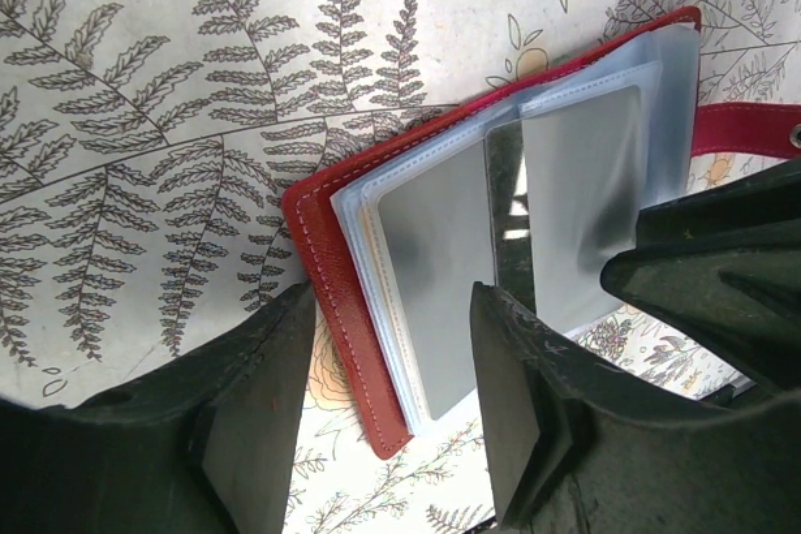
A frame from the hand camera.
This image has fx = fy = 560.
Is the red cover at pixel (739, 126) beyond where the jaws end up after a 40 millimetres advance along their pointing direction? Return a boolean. True
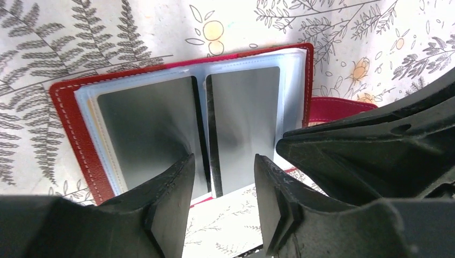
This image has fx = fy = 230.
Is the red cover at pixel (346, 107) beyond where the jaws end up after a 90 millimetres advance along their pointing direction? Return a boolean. False
